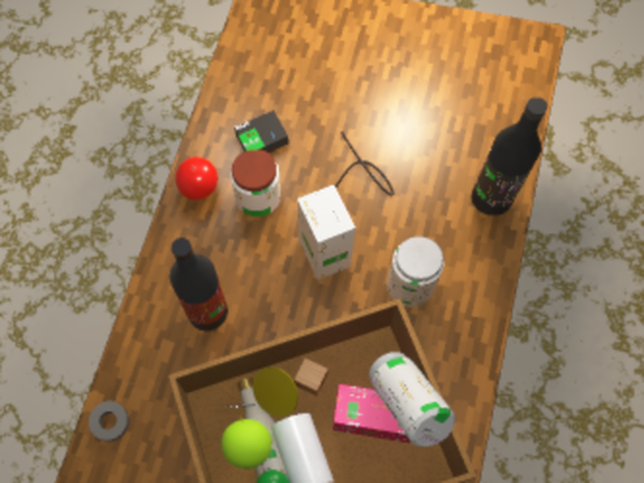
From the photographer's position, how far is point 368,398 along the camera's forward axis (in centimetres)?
121.1

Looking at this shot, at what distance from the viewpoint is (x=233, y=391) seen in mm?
1291

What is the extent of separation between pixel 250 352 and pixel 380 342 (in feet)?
0.835

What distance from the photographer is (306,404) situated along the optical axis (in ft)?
4.213

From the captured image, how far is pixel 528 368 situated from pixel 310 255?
2.844 feet

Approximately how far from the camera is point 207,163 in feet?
4.605

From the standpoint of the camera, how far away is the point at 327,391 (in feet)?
4.247

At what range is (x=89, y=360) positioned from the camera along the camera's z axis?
1942 mm

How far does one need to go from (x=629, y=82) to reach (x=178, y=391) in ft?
5.689

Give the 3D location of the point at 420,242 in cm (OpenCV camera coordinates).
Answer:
(16.2, 0.2, 126.4)

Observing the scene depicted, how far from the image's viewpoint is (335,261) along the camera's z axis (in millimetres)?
1336

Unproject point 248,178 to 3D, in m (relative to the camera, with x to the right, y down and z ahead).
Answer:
(-0.132, -0.113, 1.336)

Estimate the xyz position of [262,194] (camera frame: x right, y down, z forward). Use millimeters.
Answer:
(-109, -86, 1347)

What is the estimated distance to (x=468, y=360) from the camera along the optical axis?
1.325 meters

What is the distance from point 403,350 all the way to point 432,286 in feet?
0.399

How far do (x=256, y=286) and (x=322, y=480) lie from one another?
389mm

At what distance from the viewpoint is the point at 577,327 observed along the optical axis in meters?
2.003
